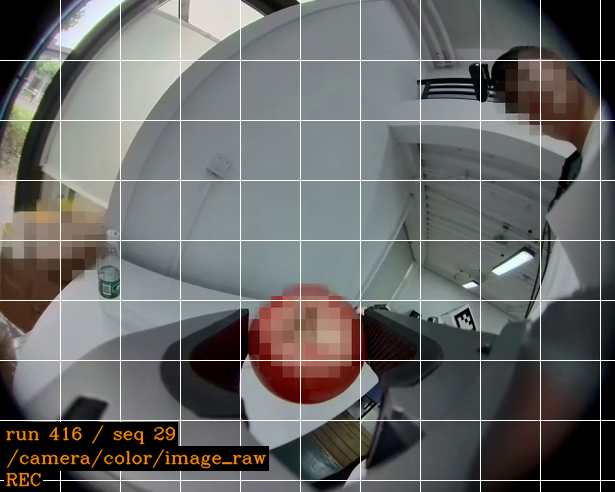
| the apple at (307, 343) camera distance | 6.4 cm |
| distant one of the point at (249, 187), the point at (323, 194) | the point at (323, 194) |
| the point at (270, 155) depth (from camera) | 57.9 cm |
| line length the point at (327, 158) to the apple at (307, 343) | 89.6 cm |
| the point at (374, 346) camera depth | 6.7 cm |
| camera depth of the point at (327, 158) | 76.4 cm |
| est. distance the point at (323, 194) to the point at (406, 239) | 341.0 cm |
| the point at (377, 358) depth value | 6.3 cm |
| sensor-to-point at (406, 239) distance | 326.5 cm |
